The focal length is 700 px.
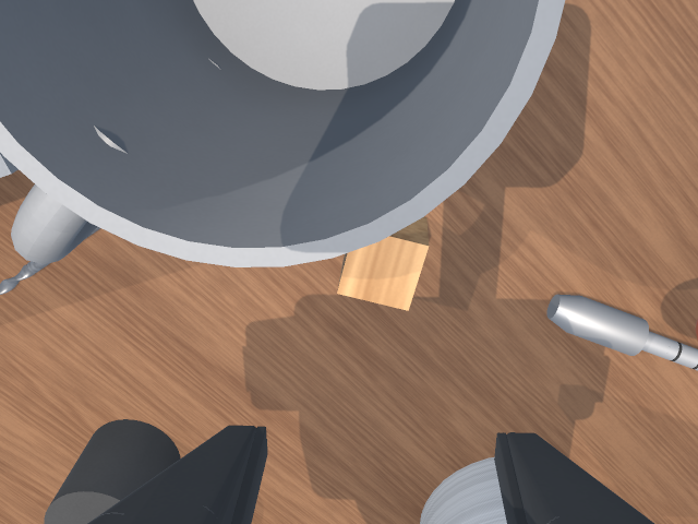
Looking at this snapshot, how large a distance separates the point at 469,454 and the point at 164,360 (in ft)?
0.368

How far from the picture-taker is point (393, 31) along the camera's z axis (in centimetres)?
18.4

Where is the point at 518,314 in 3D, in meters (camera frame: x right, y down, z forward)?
(0.054, 0.017, 0.222)

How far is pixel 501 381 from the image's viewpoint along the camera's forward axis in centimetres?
23.3

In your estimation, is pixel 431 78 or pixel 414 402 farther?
pixel 414 402

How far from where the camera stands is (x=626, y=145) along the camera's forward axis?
0.196m

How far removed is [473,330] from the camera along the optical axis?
225 millimetres

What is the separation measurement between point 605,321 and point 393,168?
126 mm

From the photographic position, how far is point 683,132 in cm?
19.3

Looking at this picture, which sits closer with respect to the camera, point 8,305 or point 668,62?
point 668,62

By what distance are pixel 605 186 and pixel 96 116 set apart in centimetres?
14.6

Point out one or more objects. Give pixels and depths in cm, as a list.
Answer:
- cylinder [111, 469]: 22.9 cm
- cube [386, 268]: 19.4 cm
- plug [620, 331]: 20.9 cm

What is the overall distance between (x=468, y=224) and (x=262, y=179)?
0.332ft

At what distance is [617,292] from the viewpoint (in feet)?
0.709

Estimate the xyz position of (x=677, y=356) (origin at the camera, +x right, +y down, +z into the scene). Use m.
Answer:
(0.102, 0.029, 0.214)

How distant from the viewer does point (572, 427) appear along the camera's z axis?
0.785ft

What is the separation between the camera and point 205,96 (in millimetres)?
152

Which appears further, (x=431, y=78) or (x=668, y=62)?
(x=668, y=62)
